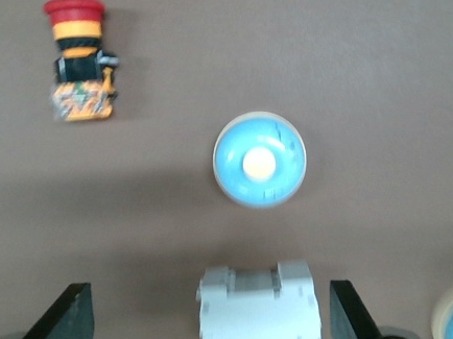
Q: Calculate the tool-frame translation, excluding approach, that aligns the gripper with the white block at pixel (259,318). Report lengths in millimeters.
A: You'd move 26 mm right and 63 mm down.
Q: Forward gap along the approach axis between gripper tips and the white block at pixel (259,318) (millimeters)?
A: Something like 86 mm.
